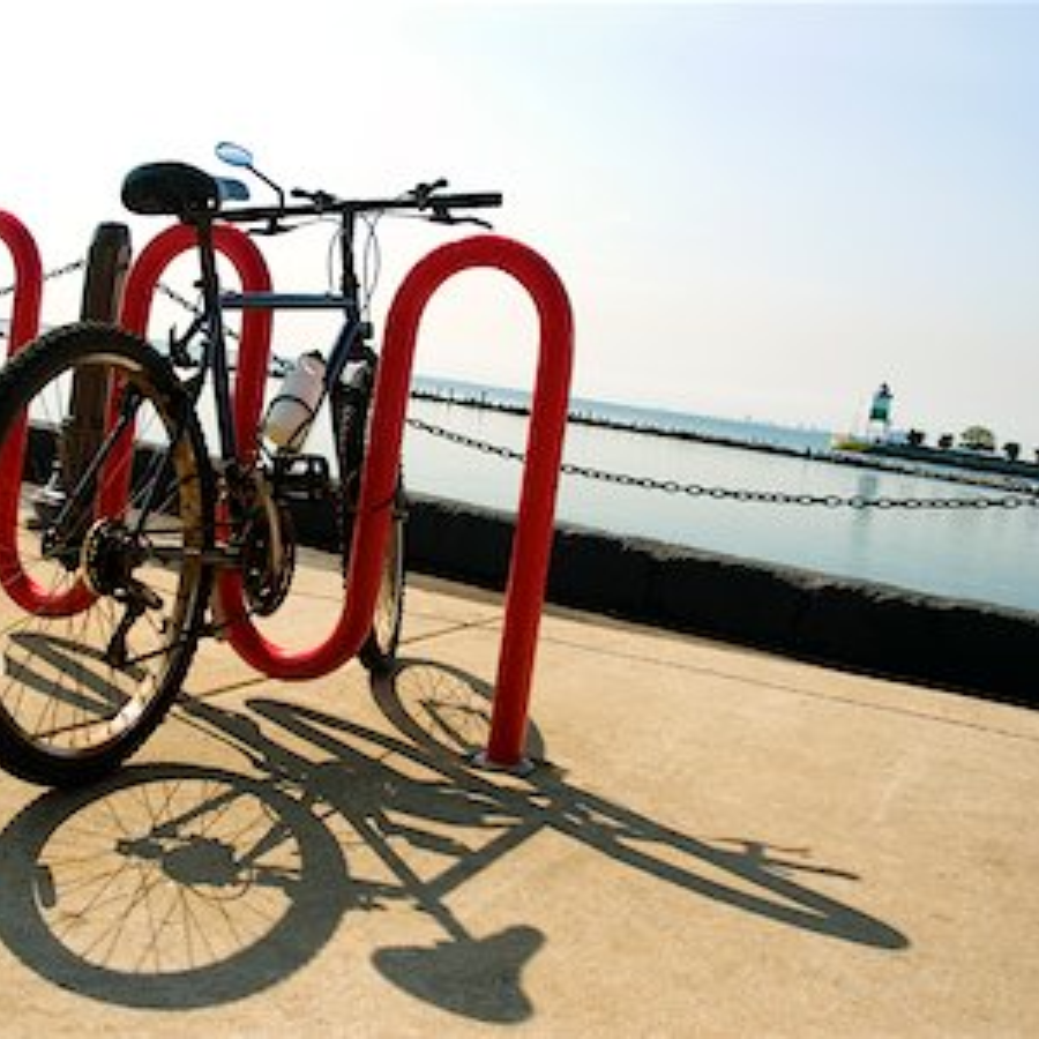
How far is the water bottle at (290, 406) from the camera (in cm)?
323.2
